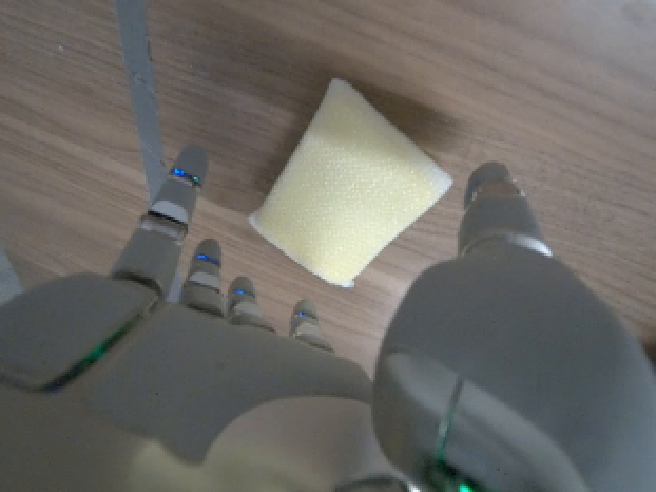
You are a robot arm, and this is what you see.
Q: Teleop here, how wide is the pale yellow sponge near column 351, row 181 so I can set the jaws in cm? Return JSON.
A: {"value_cm": 6.9}
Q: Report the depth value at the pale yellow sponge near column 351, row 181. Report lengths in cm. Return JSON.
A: {"value_cm": 17.7}
